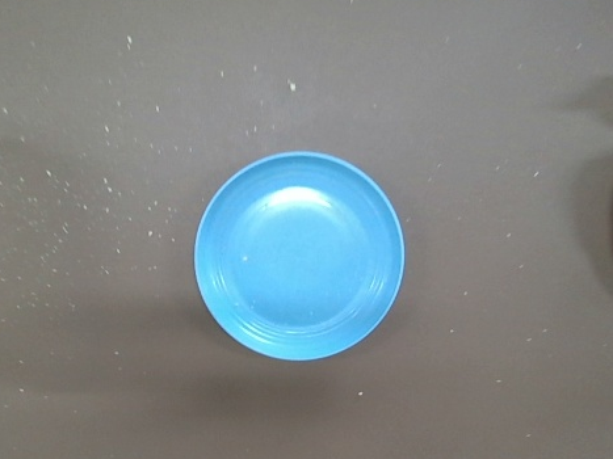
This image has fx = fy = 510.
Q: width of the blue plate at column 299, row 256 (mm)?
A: 198 mm or so.
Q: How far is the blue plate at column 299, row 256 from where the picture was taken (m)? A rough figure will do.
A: Roughly 0.50 m from the viewpoint.
